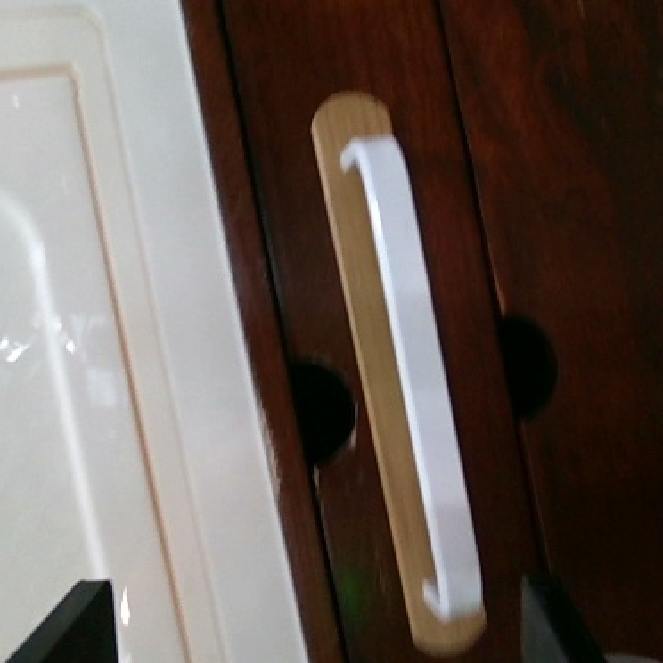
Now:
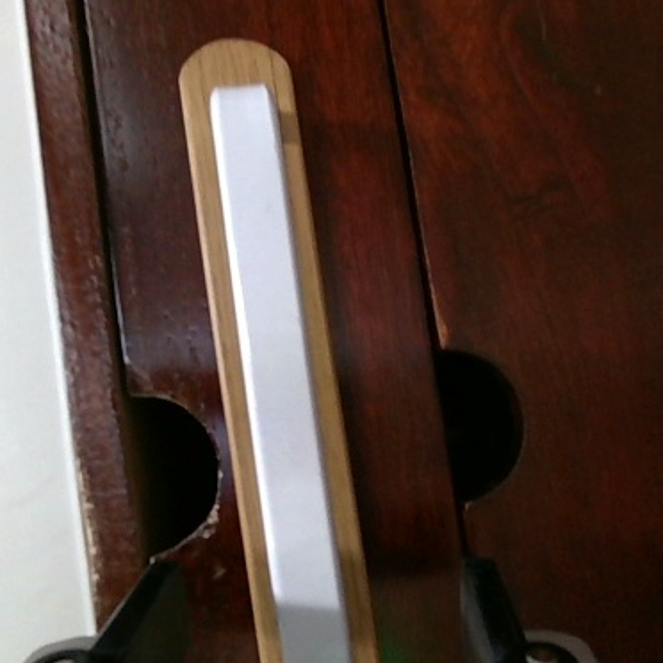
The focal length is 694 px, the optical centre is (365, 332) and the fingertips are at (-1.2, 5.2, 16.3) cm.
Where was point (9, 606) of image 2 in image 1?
[221, 508]
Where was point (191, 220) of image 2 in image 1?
[326, 228]
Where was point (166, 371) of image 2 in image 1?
[315, 343]
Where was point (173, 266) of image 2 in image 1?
[315, 264]
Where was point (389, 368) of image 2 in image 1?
[466, 331]
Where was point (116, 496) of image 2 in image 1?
[288, 431]
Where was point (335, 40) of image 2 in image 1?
[418, 90]
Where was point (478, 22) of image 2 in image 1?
[518, 73]
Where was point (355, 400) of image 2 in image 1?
[446, 355]
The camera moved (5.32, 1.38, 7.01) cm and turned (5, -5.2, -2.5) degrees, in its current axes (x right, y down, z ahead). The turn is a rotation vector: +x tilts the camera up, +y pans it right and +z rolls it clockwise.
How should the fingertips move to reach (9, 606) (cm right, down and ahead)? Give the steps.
In image 1: (221, 508)
Lens distortion: small
Corrected for the turn = (221, 508) rotated by (-5, 5.2, 2.5) degrees = (274, 566)
Parallax in x = 274 - 9 = 265 px
Pixels from centre = 274 - 365 = -91 px
Depth = (focal length * move right - pixels from centre * move ahead) / parallax = (694 * 5.32 - (-91) * 7.01) / 265 = (3692.08 - (-637.91)) / 265 = 4329.99 / 265 = 16.3 cm
Right of the camera = (x - centre x) * depth / focal length = (9 - 365) * 16.3 / 694 = -8.4 cm
Down from the camera = (y - centre y) * depth / focal length = (606 - 332) * 16.3 / 694 = 6.4 cm
Offset = (right, down, depth) - fingertips = (-8.4, 6.4, 16.3) - (-1.2, 5.2, 16.3) = (-7.2, 1.2, 0.0) cm
Between the fingers? no
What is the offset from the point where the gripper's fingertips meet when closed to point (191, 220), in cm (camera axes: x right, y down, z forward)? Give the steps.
In image 1: (326, 228)
Lens distortion: small
Corrected for the turn = (326, 228) rotated by (-5, 5.2, 2.5) degrees = (392, 289)
Parallax in x = 392 - 191 = 201 px
Pixels from centre = 392 - 365 = 27 px
Depth = (focal length * move right - pixels from centre * move ahead) / parallax = (694 * 5.32 - 27 * 7.01) / 201 = (3692.08 - 189.27) / 201 = 3502.81 / 201 = 17.4 cm
Right of the camera = (x - centre x) * depth / focal length = (191 - 365) * 17.4 / 694 = -4.4 cm
Down from the camera = (y - centre y) * depth / focal length = (220 - 332) * 17.4 / 694 = -2.8 cm
Offset = (right, down, depth) - fingertips = (-4.4, -2.8, 17.4) - (-1.2, 5.2, 16.3) = (-3.2, -8.0, 1.1) cm
Between the fingers? no
